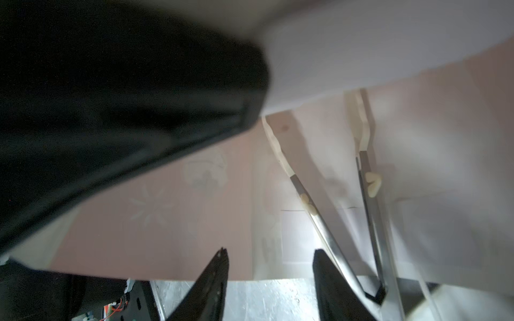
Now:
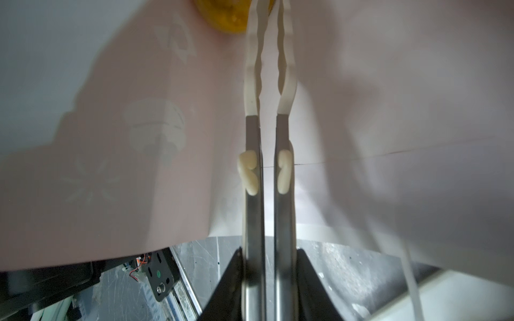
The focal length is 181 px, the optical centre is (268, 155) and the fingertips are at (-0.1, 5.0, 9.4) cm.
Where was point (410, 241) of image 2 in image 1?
[422, 266]
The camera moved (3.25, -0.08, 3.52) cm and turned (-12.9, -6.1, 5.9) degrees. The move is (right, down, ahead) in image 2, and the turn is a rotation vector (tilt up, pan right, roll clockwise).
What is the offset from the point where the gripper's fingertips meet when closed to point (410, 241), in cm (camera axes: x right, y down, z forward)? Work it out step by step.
Same point in image 1: (422, 266)
Lens distortion: small, but non-square pixels can throw off triangulation
Estimated depth ≈ 12.9 cm
Right of the camera ≈ 10.1 cm
Down from the camera ≈ 5.8 cm
Offset = (right, down, depth) − fingertips = (10.1, 5.8, 12.9) − (-0.1, 5.0, 9.4) = (10.2, 0.8, 3.5) cm
Would closing now pinch that exact spot? no
